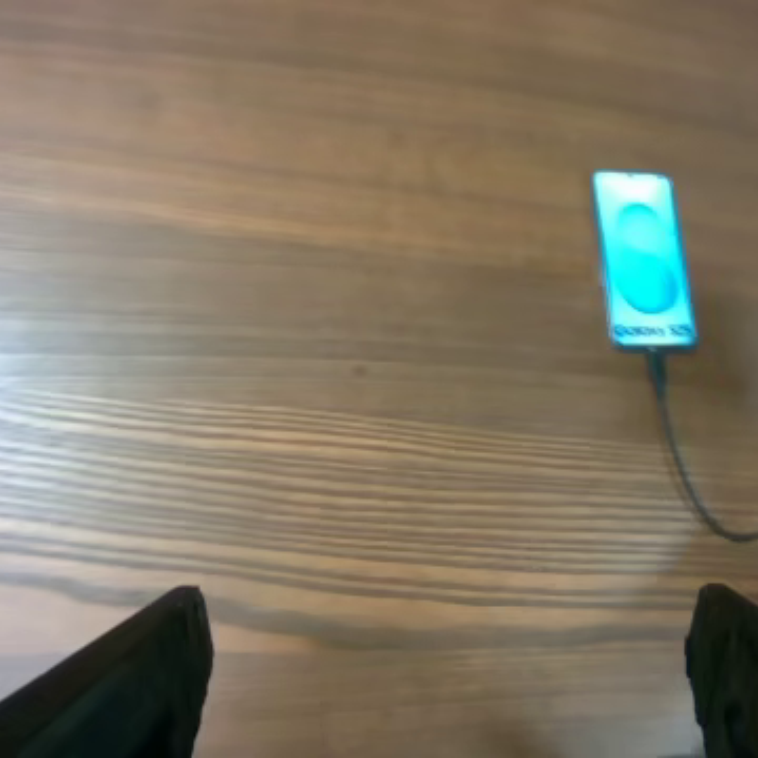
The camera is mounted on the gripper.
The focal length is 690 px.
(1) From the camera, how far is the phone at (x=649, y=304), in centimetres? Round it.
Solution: Around 53 centimetres.
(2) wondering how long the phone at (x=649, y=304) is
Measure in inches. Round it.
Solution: 6 inches.
